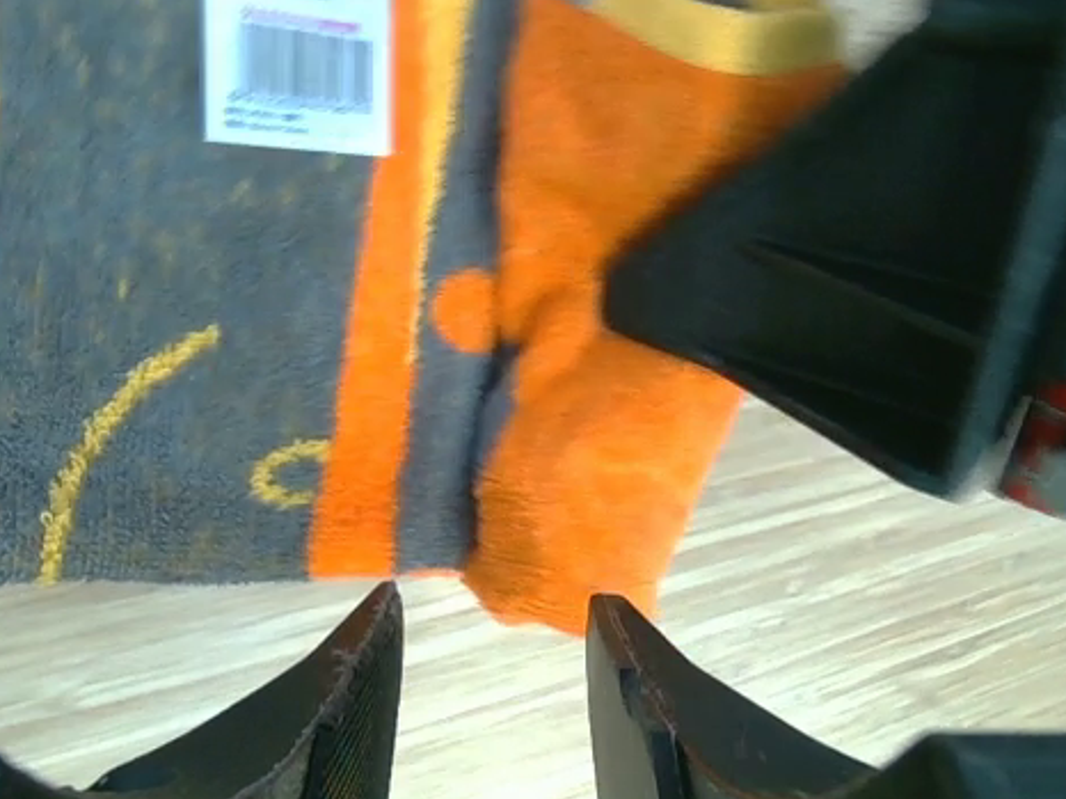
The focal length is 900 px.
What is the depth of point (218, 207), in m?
0.15
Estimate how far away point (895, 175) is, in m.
0.13
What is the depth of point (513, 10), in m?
0.17
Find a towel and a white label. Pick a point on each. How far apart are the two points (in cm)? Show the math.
Towel: at (161, 356), depth ≈ 15.7 cm
White label: at (298, 19), depth ≈ 15.0 cm
Offset across the image ≈ 6.1 cm
Depth offset = 15.7 − 15.0 = 0.7 cm
Distance = √(offset across the image² + depth offset²) = √(6.1² + 0.7²) = 6.1 cm
